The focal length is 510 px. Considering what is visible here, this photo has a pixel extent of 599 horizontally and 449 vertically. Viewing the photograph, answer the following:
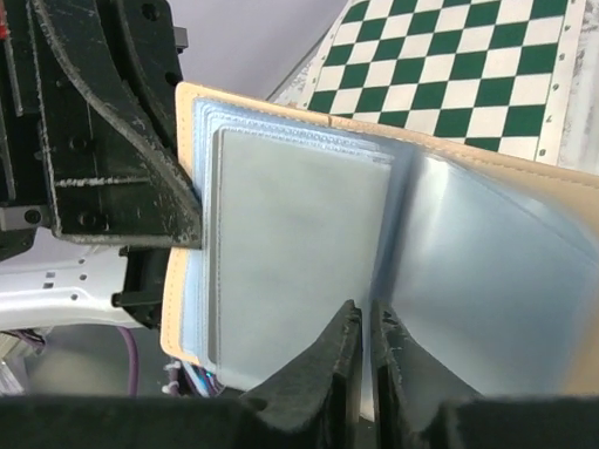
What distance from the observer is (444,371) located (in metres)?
0.09

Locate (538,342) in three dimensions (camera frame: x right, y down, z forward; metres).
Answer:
(0.066, 0.033, 0.131)

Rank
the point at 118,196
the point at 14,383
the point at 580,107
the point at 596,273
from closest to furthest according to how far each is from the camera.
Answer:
the point at 596,273
the point at 118,196
the point at 580,107
the point at 14,383

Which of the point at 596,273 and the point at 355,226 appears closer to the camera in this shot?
the point at 596,273

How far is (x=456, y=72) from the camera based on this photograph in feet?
1.79

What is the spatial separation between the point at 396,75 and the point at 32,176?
46.1 cm

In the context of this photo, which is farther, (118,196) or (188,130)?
(118,196)

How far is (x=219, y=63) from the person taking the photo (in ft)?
2.43

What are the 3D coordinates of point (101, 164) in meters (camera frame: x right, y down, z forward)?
(-0.076, -0.023, 0.211)

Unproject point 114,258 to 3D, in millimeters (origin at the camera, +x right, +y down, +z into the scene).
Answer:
(-160, 30, 467)

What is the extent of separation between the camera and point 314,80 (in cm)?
67.0

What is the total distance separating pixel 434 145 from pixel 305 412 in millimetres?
88

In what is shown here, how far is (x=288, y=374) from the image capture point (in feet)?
0.29

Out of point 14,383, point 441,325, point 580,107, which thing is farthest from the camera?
point 14,383

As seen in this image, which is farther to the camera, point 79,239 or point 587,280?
point 79,239

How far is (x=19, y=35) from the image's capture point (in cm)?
20.7

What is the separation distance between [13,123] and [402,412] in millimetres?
204

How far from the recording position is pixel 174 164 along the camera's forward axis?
0.18 m

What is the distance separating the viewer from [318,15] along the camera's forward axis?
2.528 feet

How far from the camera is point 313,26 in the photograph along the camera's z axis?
75.7cm

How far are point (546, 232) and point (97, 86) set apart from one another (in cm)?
16.1

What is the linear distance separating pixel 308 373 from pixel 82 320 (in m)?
0.44

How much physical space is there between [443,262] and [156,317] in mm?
355
